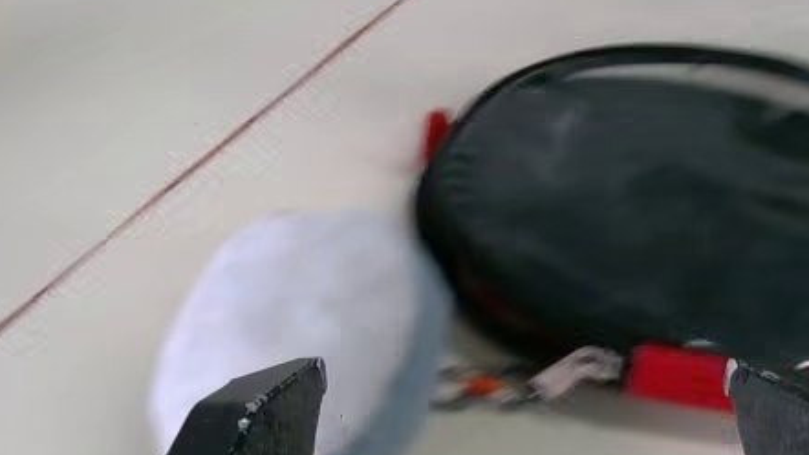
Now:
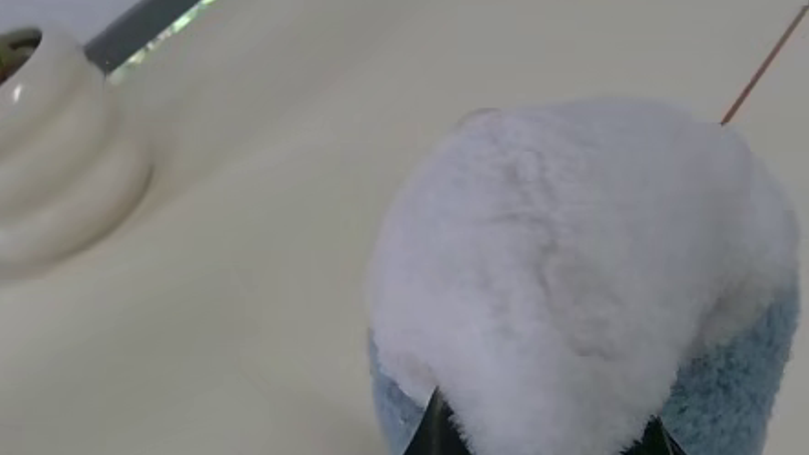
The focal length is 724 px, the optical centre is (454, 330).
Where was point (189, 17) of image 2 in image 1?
out of view
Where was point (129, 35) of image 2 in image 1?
out of view
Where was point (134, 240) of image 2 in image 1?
out of view
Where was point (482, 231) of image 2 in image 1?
moved
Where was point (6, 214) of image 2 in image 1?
out of view
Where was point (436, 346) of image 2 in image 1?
moved
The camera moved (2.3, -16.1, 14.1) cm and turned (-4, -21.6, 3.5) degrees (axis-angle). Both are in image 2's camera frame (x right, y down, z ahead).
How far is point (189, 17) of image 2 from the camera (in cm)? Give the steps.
In image 1: out of view, so can't triangulate
Estimated depth ≈ 50.5 cm
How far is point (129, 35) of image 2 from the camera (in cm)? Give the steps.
In image 1: out of view, so can't triangulate
Estimated depth ≈ 49.1 cm
